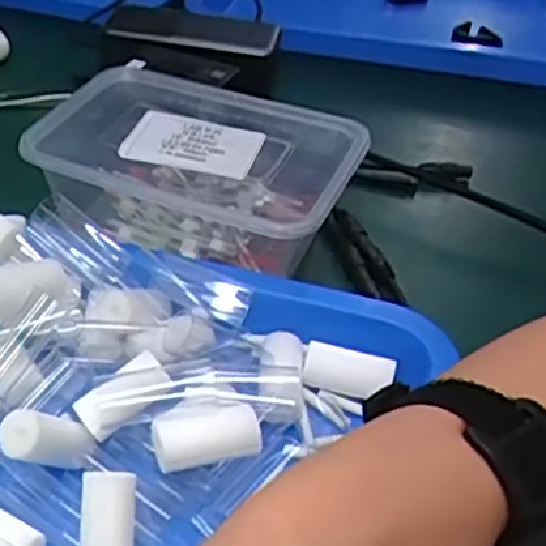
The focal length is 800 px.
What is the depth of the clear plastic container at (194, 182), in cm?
45.1
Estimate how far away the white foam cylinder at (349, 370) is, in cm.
37.2
